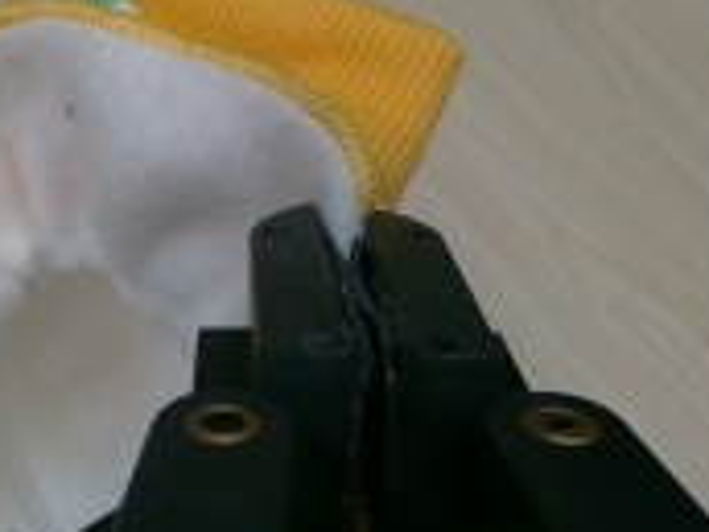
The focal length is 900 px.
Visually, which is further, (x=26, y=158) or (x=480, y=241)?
(x=480, y=241)

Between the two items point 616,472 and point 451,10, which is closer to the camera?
point 616,472

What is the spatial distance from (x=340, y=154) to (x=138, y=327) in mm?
142

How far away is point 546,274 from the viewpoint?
25.7 cm

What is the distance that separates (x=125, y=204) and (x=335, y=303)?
28 millimetres

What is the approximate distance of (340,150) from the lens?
0.09 m

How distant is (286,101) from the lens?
0.09 metres

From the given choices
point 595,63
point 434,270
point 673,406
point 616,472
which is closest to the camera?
point 616,472

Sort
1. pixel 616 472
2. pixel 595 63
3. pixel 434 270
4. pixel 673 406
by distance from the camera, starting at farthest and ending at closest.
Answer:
pixel 595 63
pixel 673 406
pixel 434 270
pixel 616 472

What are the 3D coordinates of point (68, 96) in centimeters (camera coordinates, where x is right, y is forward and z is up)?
(-3.0, 9.1, 1.8)

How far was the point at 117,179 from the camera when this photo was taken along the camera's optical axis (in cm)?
9.2

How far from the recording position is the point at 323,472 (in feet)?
0.26

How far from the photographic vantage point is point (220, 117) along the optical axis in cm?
9.0

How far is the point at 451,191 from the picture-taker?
0.849 ft

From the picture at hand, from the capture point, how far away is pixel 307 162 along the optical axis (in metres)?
0.09

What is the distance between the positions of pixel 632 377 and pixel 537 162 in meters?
0.07

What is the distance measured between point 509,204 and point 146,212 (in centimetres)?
18.0

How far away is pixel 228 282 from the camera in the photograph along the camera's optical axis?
9.9 cm

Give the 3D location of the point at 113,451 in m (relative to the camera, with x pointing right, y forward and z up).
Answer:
(-0.058, 0.211, -0.044)

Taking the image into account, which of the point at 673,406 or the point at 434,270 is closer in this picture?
the point at 434,270

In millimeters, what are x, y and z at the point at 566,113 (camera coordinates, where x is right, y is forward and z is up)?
(63, 278, 47)

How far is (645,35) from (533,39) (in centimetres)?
4.0

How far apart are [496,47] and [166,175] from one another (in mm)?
207
